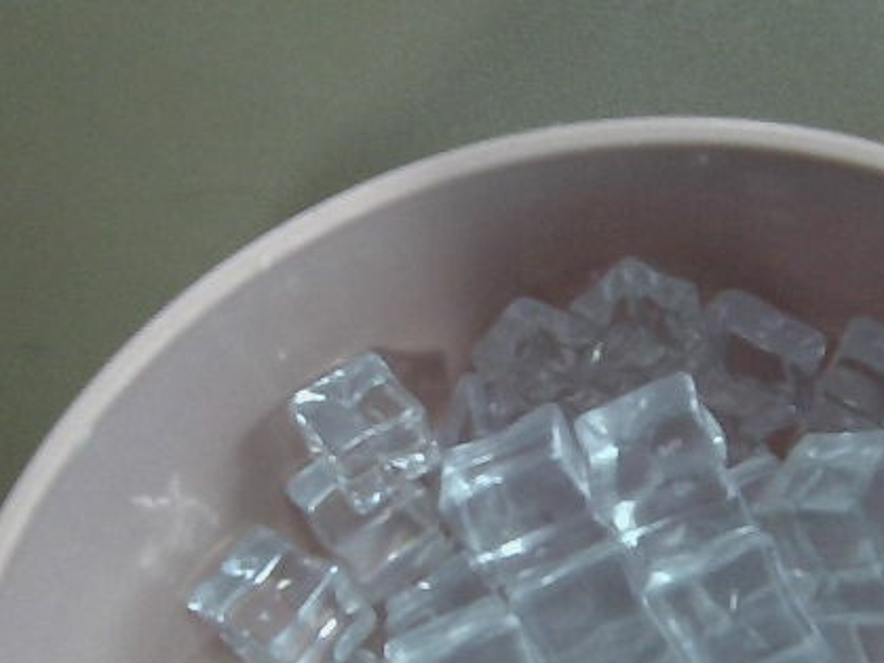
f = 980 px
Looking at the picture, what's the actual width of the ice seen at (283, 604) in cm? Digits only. 2.9
